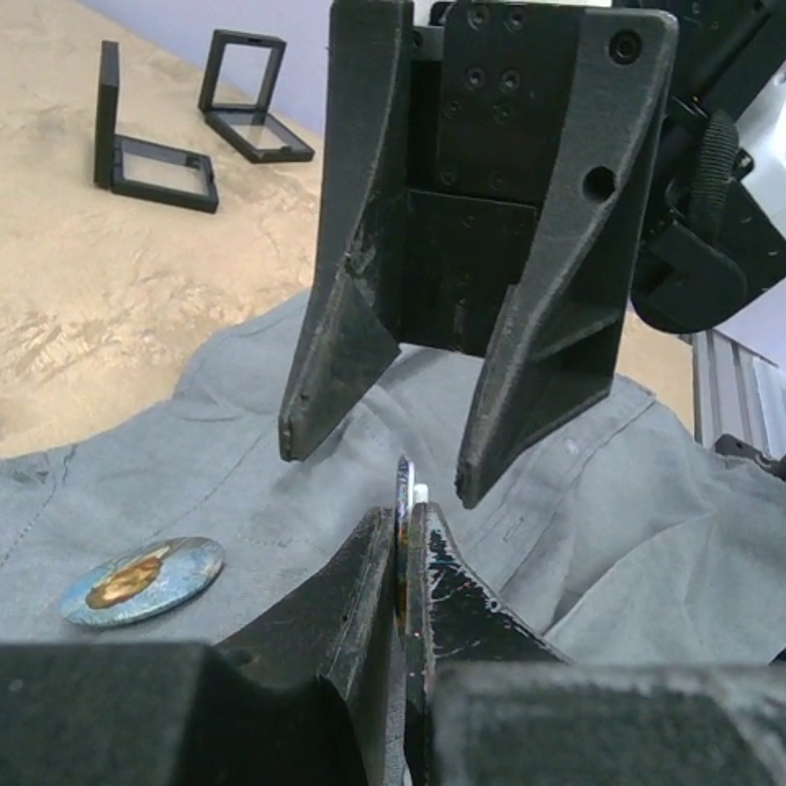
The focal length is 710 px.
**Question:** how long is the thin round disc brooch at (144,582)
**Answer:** 2.4in

